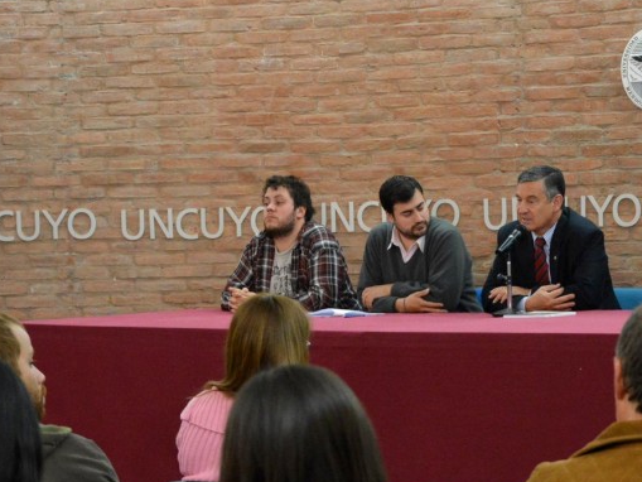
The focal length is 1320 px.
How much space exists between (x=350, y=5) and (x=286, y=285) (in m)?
2.12

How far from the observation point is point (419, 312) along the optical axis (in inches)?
215

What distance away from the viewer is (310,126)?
7425 millimetres

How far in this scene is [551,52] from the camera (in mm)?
7010

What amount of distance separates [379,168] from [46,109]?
201 centimetres

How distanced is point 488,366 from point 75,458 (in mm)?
1798

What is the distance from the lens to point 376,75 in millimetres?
7330

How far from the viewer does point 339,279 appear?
5.79 metres

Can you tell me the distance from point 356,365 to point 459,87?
3.18m

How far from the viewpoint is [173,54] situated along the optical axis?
7.65 meters

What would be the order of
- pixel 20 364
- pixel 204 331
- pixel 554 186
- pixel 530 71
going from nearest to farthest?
pixel 20 364 < pixel 204 331 < pixel 554 186 < pixel 530 71

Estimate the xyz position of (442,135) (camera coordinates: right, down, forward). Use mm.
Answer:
(661, -575, 7194)

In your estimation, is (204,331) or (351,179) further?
(351,179)

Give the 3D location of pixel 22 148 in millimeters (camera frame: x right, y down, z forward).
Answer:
(-1738, -537, 7842)

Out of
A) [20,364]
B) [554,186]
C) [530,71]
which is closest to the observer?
[20,364]

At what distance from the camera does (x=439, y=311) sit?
5.49m

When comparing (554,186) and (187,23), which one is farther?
(187,23)

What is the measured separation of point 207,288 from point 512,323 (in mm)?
3492

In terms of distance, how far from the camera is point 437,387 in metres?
4.15

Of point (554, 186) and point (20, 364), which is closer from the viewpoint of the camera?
point (20, 364)

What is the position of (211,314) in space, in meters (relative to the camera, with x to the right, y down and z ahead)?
(-0.46, 0.31, 5.63)

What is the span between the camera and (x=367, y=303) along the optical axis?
572 cm

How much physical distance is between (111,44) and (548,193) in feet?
10.3
